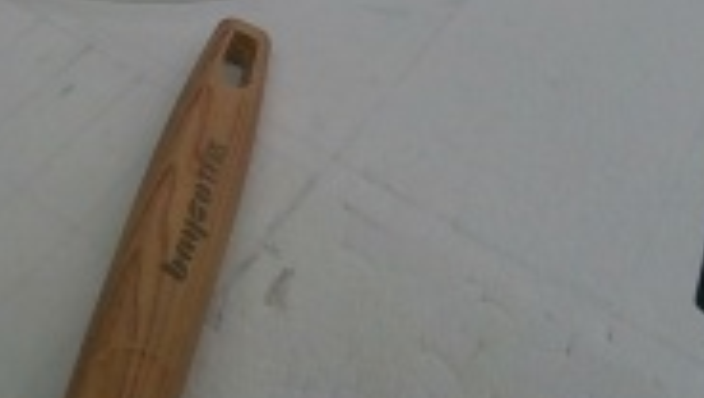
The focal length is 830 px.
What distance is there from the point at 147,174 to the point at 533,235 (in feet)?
0.309

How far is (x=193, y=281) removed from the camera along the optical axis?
0.173 meters

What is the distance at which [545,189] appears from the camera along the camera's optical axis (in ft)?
0.721

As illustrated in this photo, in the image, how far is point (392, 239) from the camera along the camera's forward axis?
8.13 inches

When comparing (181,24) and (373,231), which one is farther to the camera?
(181,24)

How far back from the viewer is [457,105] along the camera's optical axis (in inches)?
9.15

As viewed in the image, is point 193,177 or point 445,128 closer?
point 193,177

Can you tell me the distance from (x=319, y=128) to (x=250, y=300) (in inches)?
2.11

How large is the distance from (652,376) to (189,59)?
0.138 metres

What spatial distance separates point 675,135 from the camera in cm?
23.4

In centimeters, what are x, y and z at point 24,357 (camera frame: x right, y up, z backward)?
(-7.2, -3.5, -17.7)

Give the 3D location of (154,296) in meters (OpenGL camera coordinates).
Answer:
(-0.040, -0.020, -0.166)

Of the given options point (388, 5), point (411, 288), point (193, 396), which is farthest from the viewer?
point (388, 5)

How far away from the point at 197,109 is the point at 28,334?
0.216ft

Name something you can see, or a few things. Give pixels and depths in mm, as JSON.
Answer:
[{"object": "whisk", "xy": [174, 223], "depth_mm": 177}]

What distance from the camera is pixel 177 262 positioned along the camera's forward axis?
0.173 meters

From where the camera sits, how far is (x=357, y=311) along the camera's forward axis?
0.639ft

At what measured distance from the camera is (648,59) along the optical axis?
24.9 centimetres
